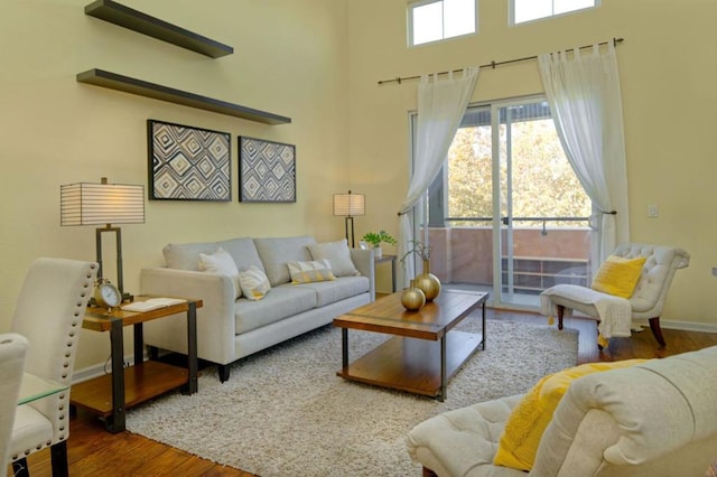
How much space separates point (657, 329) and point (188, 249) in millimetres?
3870

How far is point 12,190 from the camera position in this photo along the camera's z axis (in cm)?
269

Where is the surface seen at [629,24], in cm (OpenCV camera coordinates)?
(268, -213, 434)

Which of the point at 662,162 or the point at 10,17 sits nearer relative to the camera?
the point at 10,17

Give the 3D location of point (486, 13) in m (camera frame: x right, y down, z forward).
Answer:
(1.47, -2.57, 5.02)

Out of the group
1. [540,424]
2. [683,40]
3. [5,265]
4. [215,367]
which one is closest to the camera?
[540,424]

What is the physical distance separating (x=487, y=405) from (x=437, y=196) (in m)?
4.03

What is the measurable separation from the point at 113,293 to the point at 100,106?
1.44 meters

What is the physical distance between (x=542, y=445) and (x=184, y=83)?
12.5ft

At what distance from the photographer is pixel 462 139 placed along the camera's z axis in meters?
5.26

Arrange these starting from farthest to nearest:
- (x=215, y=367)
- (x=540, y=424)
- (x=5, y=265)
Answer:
(x=215, y=367) > (x=5, y=265) > (x=540, y=424)

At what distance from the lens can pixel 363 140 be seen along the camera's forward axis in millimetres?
5914

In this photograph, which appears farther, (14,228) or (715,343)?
(715,343)

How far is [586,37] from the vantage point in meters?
4.54

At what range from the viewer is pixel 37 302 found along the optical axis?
5.89 ft

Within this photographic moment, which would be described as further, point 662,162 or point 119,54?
point 662,162

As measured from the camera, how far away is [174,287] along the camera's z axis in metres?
3.09

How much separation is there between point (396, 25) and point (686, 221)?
3950mm

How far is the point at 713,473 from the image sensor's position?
189 centimetres

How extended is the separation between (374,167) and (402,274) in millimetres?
1477

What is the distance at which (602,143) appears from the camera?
445 cm

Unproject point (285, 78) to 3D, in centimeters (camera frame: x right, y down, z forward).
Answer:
(-81, -177, 484)

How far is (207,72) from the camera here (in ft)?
12.9
